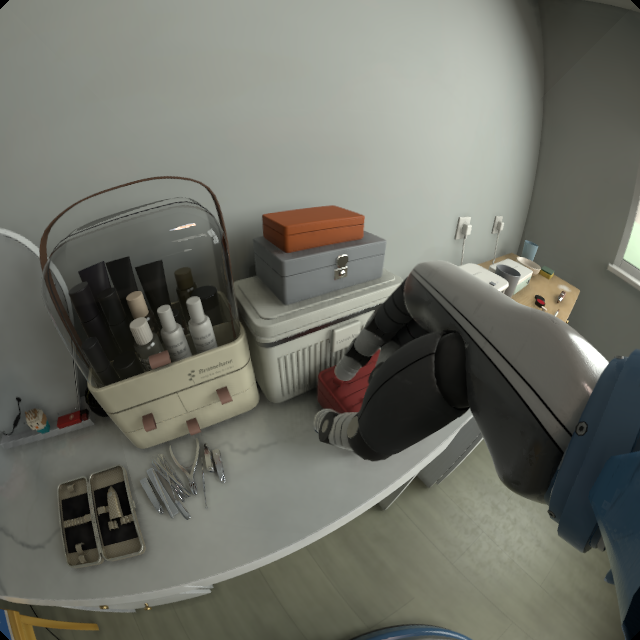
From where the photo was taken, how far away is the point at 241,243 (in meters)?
0.470

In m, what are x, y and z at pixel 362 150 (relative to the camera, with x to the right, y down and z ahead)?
(0.091, -0.361, 0.491)

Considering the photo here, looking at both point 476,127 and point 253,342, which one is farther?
point 476,127

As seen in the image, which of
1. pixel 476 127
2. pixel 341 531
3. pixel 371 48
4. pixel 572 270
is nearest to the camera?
pixel 371 48

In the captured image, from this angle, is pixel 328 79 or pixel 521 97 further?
pixel 521 97

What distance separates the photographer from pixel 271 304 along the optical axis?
384mm

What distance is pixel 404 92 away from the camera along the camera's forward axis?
0.448 meters

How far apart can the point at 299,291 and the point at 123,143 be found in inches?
14.42

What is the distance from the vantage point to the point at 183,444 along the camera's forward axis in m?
0.364

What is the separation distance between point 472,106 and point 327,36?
55.1 cm

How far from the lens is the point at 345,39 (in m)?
0.320

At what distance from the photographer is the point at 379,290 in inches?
17.06

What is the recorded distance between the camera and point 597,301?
916mm

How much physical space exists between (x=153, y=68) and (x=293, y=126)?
270mm

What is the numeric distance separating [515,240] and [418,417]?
64.17 inches

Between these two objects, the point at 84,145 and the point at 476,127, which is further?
the point at 476,127

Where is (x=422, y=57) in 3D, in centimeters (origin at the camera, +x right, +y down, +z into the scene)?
(25.4, -65.1, 40.3)

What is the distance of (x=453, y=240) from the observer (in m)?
0.843

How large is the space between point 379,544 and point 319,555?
230mm

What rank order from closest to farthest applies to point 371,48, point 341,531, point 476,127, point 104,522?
point 104,522 < point 371,48 < point 476,127 < point 341,531

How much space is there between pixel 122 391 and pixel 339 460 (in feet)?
1.047

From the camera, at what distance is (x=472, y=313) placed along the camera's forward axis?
0.302 feet

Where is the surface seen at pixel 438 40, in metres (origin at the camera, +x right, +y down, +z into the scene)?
(0.315, -0.743, 0.383)
